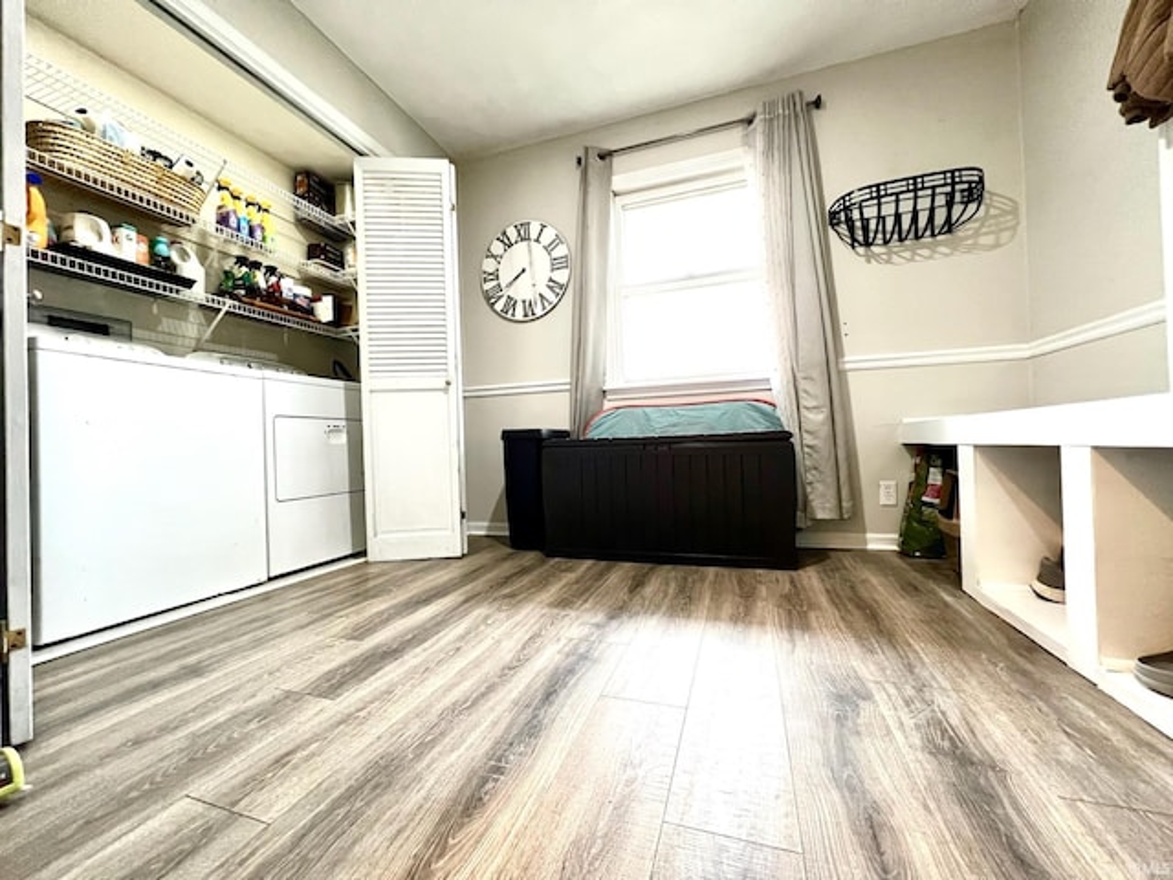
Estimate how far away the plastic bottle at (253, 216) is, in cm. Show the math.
Opposite edges: (252, 195), (257, 242)
Actual size ≈ 20.6 cm
Size in pixels = √((257 - 252)² + (242 - 195)²) = 47 px
Focal length ≈ 460 px
Distance from the camera = focal length · actual size / size in pixels = 460 · 20.6 / 47 = 201.6 cm
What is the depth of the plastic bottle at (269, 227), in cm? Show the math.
Opposite edges: (266, 201), (269, 248)
Actual size ≈ 21.4 cm
Size in pixels = √((269 - 266)² + (248 - 201)²) = 47 px
Distance from the camera = focal length · actual size / size in pixels = 460 · 21.4 / 47 = 209.4 cm
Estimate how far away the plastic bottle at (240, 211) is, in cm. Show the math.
Opposite edges: (236, 187), (242, 235)
Actual size ≈ 20.9 cm
Size in pixels = √((242 - 236)² + (235 - 187)²) = 48 px
Distance from the camera = focal length · actual size / size in pixels = 460 · 20.9 / 48 = 200.3 cm
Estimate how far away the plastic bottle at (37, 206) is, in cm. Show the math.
Opposite edges: (36, 174), (36, 249)
Actual size ≈ 19.8 cm
Size in pixels = 249 - 174 = 75 px
Distance from the camera = focal length · actual size / size in pixels = 460 · 19.8 / 75 = 121.4 cm
